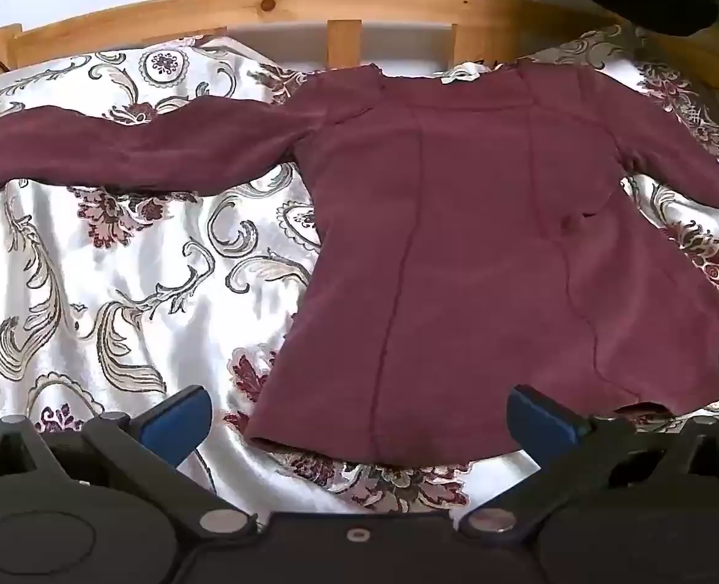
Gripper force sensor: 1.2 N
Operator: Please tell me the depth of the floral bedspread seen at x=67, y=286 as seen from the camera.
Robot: 27.5cm.
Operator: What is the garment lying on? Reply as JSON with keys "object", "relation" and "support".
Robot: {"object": "garment", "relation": "on", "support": "patterned bedspread"}
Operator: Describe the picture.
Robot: A maroon long-sleeved top is spread out on a white floral bedspread, with a wooden bed frame behind it and two black gripper arms with blue tips in front.
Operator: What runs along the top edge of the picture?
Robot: It is a light wooden rail, part of a bed frame.
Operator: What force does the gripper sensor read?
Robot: The gripper force sensor reads 1.2 N.
